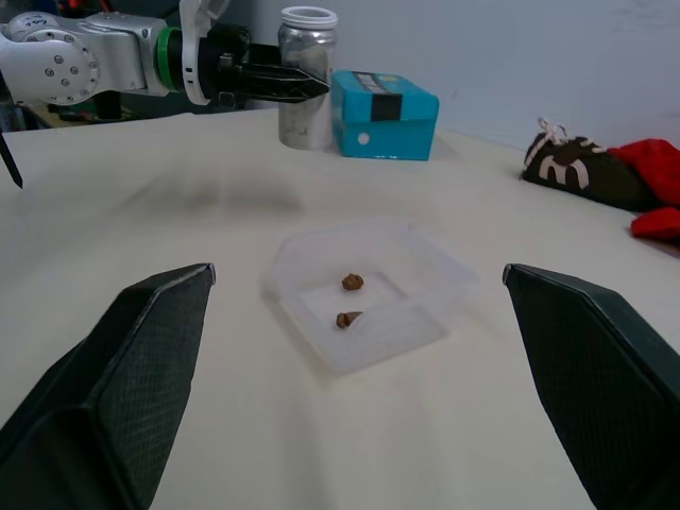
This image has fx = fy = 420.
Query: Range to the point at (438, 255)?
Result: Approximately 0.382 m.
Query: In this picture, how far from the camera is the point at (326, 413)?
Result: Approximately 0.226 m.
Query: Estimate how far from the lens the point at (301, 97) is.
Result: Approximately 0.352 m.
Query: How far is the point at (301, 97) to the point at (326, 413)?
Result: Approximately 0.253 m.
Query: Where along the depth axis is the point at (43, 104), counting from the camera?
Result: Approximately 0.326 m.
Query: What's the distance to the point at (383, 321) from the camera position?
Result: Approximately 0.285 m.
Query: Can you tell how far the point at (324, 485) is from the camera?
Result: Approximately 0.191 m.
Query: The point at (315, 486) is how far from the camera?
Result: Approximately 0.190 m.
